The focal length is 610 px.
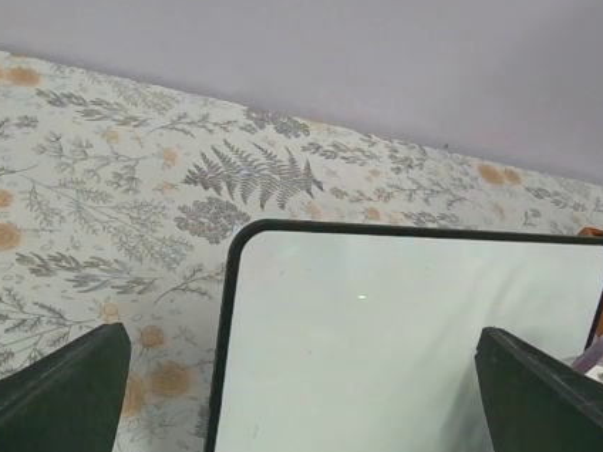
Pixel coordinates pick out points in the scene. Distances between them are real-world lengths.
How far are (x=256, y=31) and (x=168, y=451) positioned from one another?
0.433 meters

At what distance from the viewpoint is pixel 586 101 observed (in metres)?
0.795

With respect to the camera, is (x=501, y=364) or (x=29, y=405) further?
(x=501, y=364)

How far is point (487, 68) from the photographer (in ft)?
2.403

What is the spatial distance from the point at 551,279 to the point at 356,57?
374mm

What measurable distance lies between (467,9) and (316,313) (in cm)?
46.1

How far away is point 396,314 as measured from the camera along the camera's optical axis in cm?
37.1

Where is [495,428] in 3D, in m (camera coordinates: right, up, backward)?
(0.043, -0.045, -0.133)

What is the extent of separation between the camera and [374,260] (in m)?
0.352

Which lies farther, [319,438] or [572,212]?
[572,212]

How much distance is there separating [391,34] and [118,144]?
31.4 cm

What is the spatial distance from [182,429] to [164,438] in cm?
1.5

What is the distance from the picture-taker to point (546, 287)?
0.419 metres

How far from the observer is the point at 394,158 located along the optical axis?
0.761 meters

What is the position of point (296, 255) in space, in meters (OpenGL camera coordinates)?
(-0.002, -0.016, -0.330)

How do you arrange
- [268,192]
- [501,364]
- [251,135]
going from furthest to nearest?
[251,135] → [268,192] → [501,364]

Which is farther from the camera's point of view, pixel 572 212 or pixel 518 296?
pixel 572 212

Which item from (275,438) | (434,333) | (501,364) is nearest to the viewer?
(501,364)

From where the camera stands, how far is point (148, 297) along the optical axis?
0.496 meters

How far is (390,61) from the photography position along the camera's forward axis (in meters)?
0.706

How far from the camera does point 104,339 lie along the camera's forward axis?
13.3cm

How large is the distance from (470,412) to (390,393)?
7.8 centimetres

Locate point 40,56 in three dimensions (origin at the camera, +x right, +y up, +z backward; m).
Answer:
(-0.267, 0.173, -0.640)
